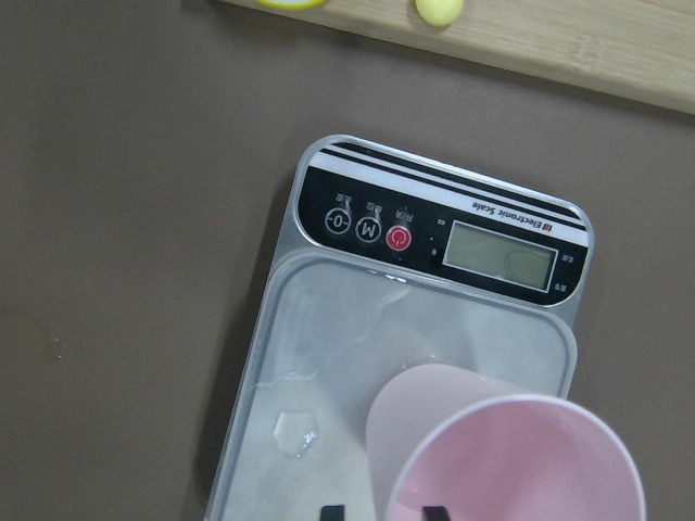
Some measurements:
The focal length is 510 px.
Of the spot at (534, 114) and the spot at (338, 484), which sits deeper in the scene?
the spot at (534, 114)

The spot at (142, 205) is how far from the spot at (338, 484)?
15.5 centimeters

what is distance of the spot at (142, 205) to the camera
23.8 centimeters

